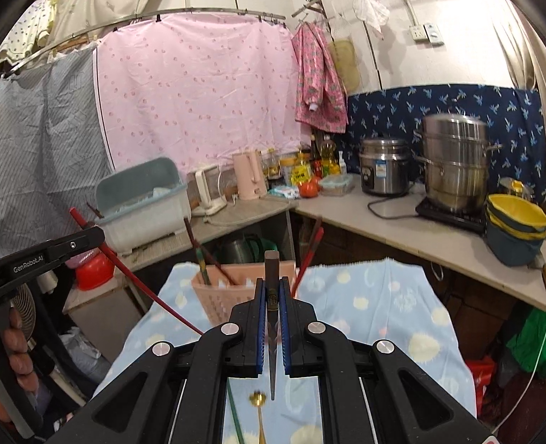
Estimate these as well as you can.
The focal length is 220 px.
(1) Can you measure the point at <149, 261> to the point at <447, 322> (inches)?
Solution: ~33.9 in
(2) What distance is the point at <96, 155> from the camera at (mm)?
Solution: ~753 mm
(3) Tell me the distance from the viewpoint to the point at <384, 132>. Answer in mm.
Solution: ~1049 mm
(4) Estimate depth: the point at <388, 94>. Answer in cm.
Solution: ~91.1 cm
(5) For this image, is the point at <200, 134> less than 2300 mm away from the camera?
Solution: Yes
